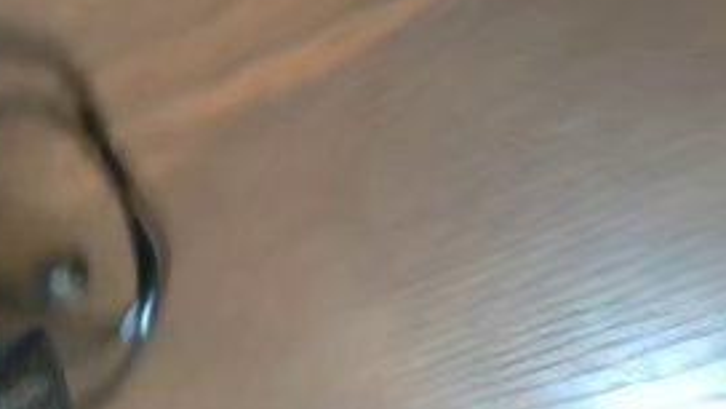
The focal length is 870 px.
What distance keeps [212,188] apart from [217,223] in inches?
0.59

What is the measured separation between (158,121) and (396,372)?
149 mm

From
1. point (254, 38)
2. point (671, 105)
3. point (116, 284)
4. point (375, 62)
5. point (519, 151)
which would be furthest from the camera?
point (116, 284)

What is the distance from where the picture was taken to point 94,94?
15.88 inches

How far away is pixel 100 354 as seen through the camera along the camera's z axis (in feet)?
1.420

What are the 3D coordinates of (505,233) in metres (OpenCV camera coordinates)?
(0.054, 0.010, 0.322)

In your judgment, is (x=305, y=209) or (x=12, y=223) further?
(x=12, y=223)

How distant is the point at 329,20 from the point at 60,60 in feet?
0.469

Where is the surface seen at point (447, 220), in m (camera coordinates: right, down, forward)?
(0.033, 0.005, 0.333)

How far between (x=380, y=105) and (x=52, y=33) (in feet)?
0.558

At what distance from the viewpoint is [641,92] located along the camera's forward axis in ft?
0.942

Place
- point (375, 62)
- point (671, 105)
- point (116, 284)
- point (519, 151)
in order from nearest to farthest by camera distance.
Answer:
point (671, 105), point (519, 151), point (375, 62), point (116, 284)

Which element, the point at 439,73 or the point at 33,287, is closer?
the point at 439,73

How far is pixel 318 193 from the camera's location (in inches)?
14.07

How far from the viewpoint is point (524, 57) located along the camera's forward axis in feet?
0.999

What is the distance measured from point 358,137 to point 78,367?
0.193 m

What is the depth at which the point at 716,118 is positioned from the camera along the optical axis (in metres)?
0.277

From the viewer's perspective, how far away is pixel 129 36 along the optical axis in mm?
388

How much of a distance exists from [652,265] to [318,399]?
0.504ft

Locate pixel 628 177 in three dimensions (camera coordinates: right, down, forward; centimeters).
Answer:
(9.3, -0.9, 29.6)

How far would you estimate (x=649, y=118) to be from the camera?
288 mm

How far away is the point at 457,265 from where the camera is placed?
33.5cm

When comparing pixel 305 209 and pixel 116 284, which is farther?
pixel 116 284
